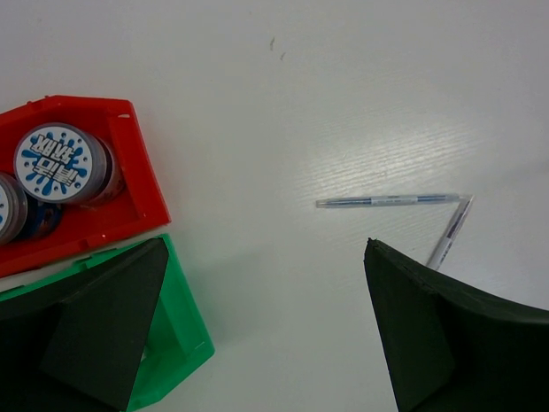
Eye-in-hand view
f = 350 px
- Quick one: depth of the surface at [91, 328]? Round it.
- Approx. 0.09 meters
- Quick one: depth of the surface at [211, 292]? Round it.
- Approx. 0.35 meters
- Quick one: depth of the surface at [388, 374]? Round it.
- Approx. 0.35 meters
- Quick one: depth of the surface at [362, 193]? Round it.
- Approx. 0.35 meters
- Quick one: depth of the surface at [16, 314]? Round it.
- Approx. 0.07 meters
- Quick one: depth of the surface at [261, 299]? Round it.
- Approx. 0.35 meters
